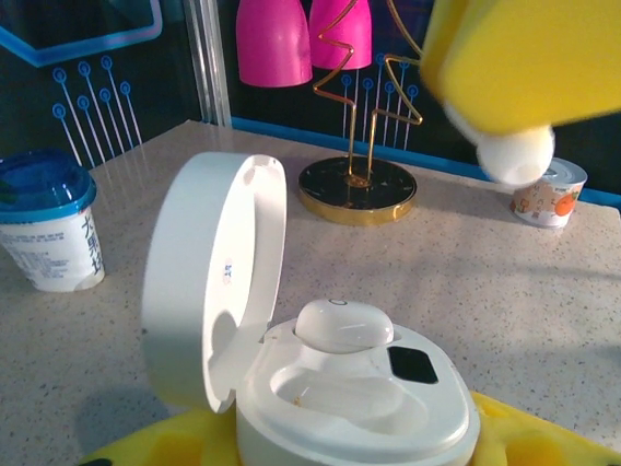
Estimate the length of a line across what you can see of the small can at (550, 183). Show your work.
Actual size ≈ 9.2 cm
Edges: (533, 225), (561, 159)
Size in pixels = √((561 − 533)² + (225 − 159)²) = 72 px
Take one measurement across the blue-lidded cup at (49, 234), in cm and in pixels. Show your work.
Actual size ≈ 12.8 cm
Edges: (41, 150), (55, 291)
Size in pixels = √((55 − 41)² + (291 − 150)²) = 142 px
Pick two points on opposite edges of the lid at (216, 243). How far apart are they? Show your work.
Actual size ≈ 3.8 cm
Edges: (191, 406), (231, 153)
Size in pixels = √((231 − 191)² + (406 − 153)²) = 256 px
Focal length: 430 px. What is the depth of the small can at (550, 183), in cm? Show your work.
Depth = focal length × actual size ÷ size in pixels = 430 × 9.2 ÷ 72 = 54.9 cm
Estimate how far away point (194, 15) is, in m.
0.675
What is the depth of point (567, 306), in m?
0.418
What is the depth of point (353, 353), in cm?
8.0
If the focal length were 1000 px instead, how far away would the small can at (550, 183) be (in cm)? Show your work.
Depth = focal length × actual size ÷ size in pixels = 1000 × 9.2 ÷ 72 = 127.8 cm
